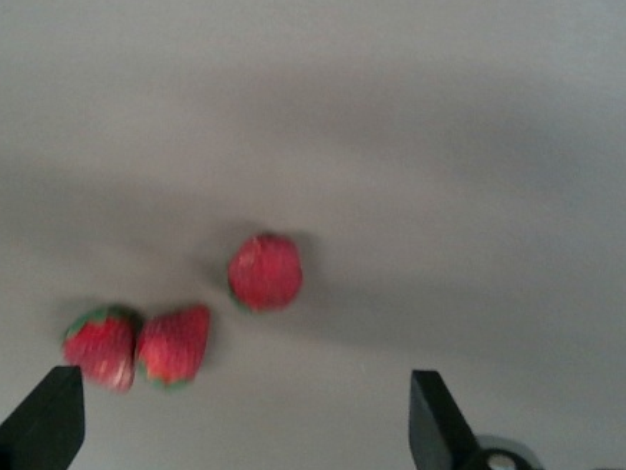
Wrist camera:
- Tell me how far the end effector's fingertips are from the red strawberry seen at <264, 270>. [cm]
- Roughly 6.8 cm
